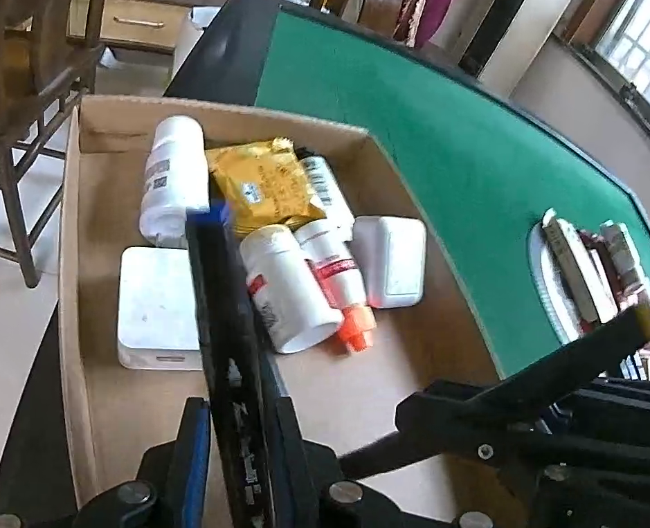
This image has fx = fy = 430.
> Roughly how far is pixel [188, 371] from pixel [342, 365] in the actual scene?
It comes to 3.1in.
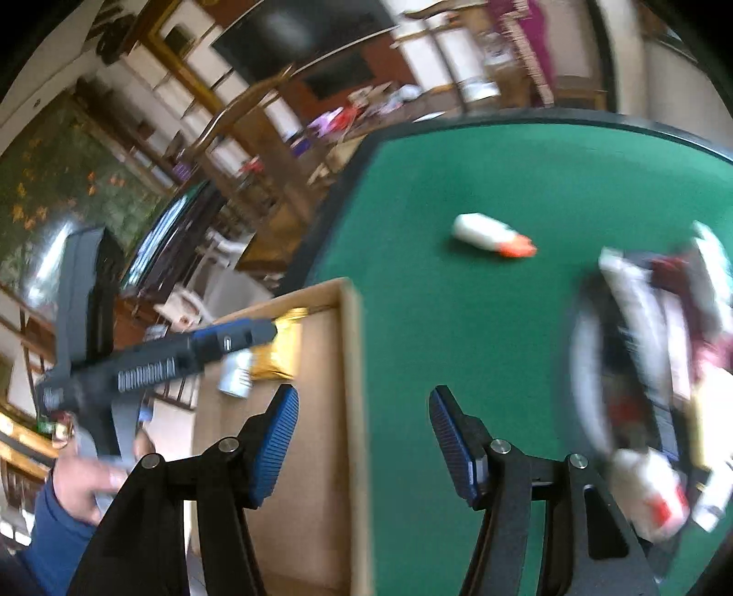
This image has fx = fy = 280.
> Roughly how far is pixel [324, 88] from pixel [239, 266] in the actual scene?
It comes to 65.0in.
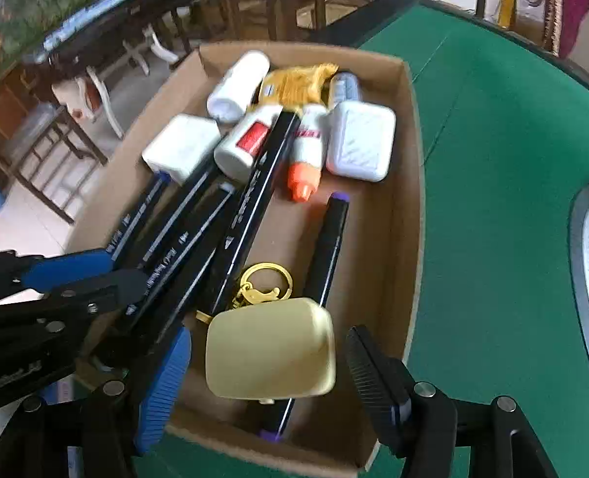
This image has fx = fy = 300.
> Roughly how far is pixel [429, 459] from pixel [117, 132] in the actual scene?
It comes to 72.3in.
